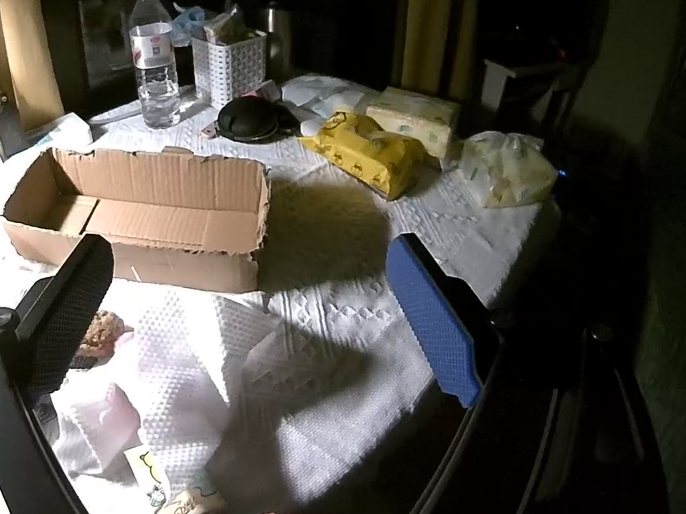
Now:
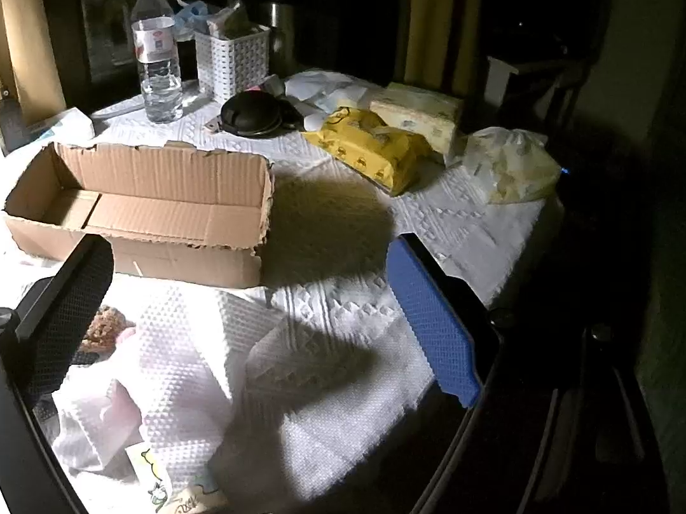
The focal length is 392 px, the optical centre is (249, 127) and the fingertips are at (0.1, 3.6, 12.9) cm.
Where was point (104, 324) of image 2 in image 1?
[103, 328]
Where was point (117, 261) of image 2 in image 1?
[116, 264]
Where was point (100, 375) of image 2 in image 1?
[99, 379]
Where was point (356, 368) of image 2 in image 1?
[353, 372]
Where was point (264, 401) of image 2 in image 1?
[261, 404]
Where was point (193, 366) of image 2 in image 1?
[191, 370]
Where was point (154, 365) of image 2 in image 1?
[153, 369]
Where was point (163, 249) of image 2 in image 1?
[161, 254]
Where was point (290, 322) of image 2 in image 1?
[287, 326]
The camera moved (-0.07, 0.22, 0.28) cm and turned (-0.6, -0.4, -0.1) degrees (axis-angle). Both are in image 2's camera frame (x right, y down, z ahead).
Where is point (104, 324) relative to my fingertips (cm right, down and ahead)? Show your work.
Same point in image 1: (103, 328)
Lens distortion: too large to triangulate
Depth ≈ 25.2 cm
Right of the camera ≈ -10.8 cm
Down from the camera ≈ 14.7 cm
From the fingertips = (right, down, depth) - fingertips = (-10.8, 14.7, 25.2) - (0.1, 3.6, 12.9) = (-10.9, 11.1, 12.3) cm
Between the fingers? no
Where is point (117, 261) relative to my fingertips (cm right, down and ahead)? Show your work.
Same point in image 1: (116, 264)
Lens distortion: too large to triangulate
Depth ≈ 33.0 cm
Right of the camera ≈ -12.1 cm
Down from the camera ≈ 12.3 cm
From the fingertips = (right, down, depth) - fingertips = (-12.1, 12.3, 33.0) - (0.1, 3.6, 12.9) = (-12.2, 8.7, 20.1) cm
Between the fingers? no
